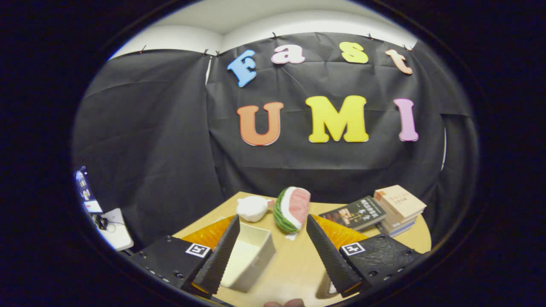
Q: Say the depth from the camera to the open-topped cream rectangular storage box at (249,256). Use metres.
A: 0.346 m
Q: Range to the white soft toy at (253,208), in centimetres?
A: 55.7 cm
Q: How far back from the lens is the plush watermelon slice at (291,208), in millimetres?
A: 504 mm
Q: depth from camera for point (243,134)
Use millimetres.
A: 912 mm
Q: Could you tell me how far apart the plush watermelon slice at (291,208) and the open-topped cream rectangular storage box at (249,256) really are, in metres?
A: 0.278 m
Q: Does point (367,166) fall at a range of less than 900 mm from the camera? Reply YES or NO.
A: YES
